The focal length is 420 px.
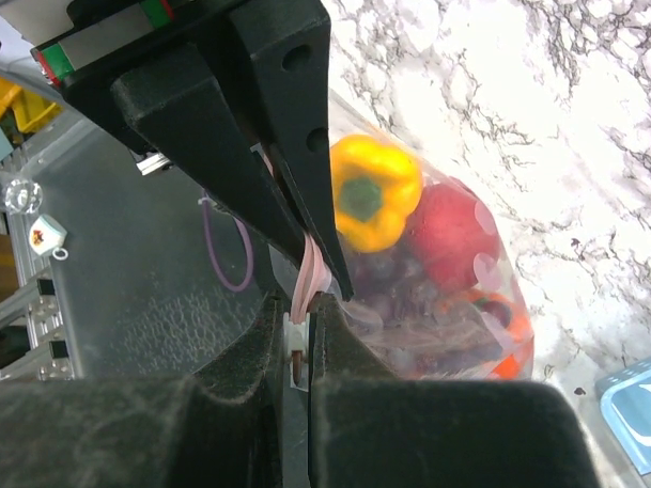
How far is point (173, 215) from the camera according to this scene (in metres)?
0.658

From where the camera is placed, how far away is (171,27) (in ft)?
0.291

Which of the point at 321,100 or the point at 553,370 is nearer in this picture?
the point at 321,100

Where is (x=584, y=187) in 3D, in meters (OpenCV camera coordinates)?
(0.277, -0.061, 0.445)

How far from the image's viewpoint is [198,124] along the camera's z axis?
0.102 m

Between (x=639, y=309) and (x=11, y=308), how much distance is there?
3.130 feet

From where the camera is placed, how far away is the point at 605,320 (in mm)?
420

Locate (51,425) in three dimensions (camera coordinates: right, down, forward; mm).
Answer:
(-20, 14, 31)

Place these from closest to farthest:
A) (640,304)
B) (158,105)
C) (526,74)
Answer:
(158,105), (640,304), (526,74)

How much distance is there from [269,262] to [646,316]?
431mm

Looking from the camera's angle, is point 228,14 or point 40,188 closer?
point 228,14

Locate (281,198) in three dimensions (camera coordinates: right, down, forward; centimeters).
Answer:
(-1.5, -1.5, 14.1)

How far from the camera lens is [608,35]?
458mm

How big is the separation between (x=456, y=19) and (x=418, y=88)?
9.8 centimetres

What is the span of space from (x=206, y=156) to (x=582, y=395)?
45.8 cm

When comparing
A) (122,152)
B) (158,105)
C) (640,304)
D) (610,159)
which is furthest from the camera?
(122,152)

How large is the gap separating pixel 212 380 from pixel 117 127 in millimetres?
79

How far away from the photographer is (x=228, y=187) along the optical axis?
124mm

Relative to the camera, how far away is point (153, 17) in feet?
0.289

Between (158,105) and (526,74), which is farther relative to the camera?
(526,74)

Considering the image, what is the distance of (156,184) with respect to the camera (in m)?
0.682

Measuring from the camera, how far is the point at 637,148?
431 millimetres

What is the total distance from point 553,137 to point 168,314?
0.569 metres
